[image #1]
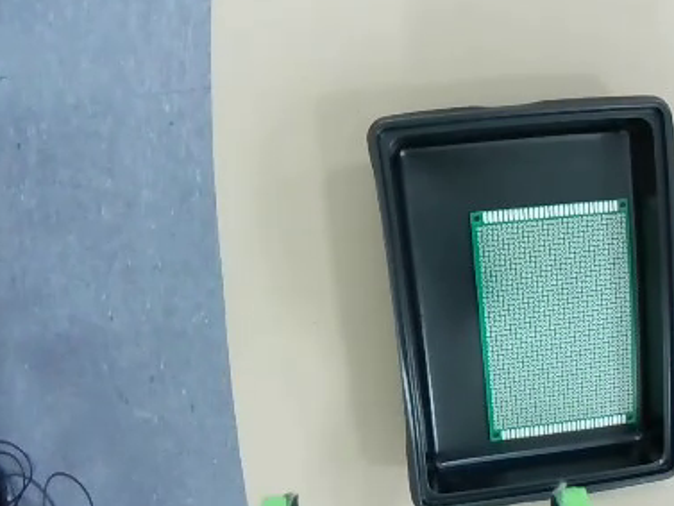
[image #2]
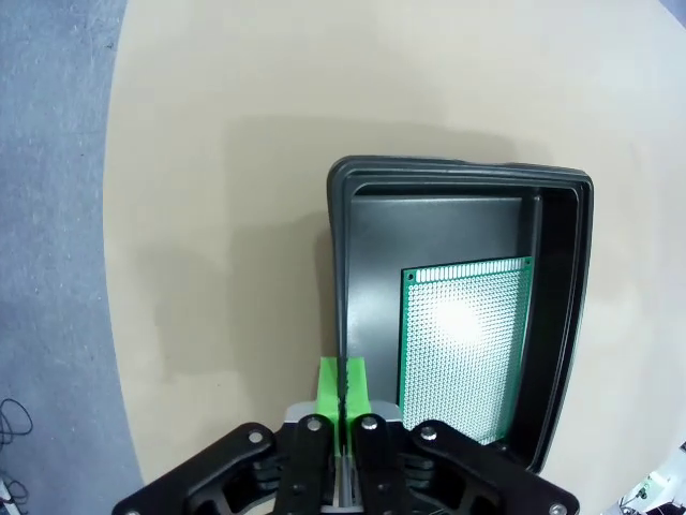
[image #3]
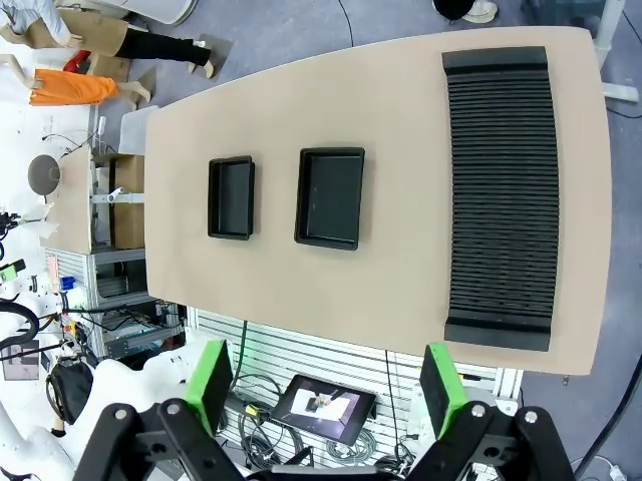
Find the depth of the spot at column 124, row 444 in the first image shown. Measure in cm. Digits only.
130.6
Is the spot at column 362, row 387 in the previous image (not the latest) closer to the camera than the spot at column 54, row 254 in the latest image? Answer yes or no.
yes
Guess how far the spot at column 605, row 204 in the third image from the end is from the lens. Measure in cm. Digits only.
29.5
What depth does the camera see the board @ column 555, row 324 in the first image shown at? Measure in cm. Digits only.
30.6
